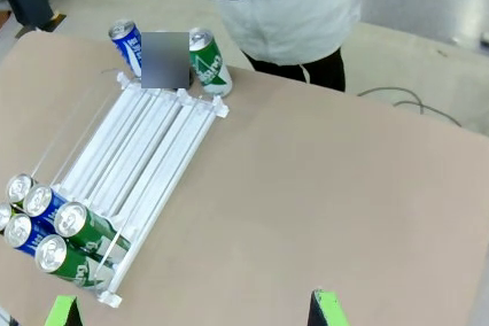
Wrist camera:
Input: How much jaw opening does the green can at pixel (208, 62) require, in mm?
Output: 50 millimeters
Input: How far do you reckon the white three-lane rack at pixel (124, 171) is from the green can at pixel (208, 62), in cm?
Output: 23.5 centimeters
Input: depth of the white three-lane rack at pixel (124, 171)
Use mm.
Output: 716 millimeters
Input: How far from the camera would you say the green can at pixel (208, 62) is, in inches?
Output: 25.8 inches
